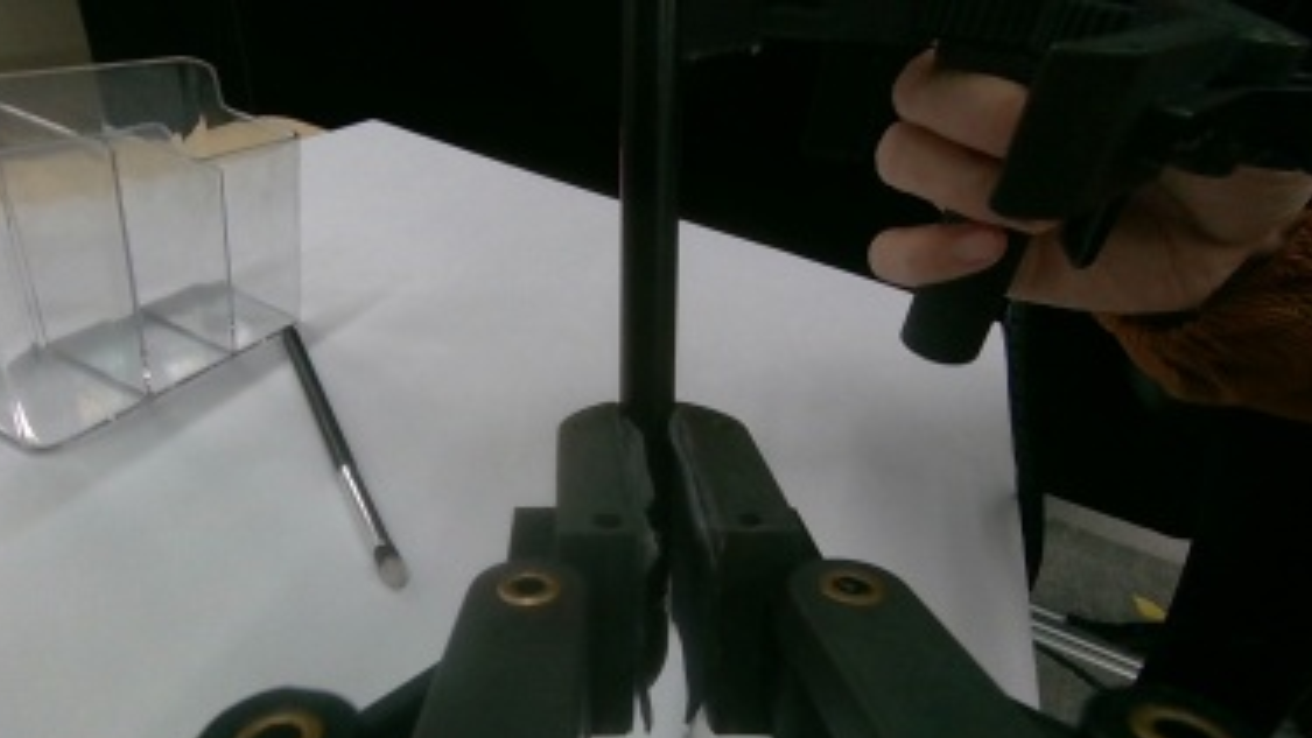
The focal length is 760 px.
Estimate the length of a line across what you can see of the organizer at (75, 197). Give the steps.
True size ≈ 12.3 cm
Edges: (58, 71), (90, 427)
Size in the image = √((90 − 58)² + (427 − 71)²) = 357 px
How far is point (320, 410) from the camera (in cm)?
28.7
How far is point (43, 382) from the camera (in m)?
0.238
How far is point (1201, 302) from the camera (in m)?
0.246
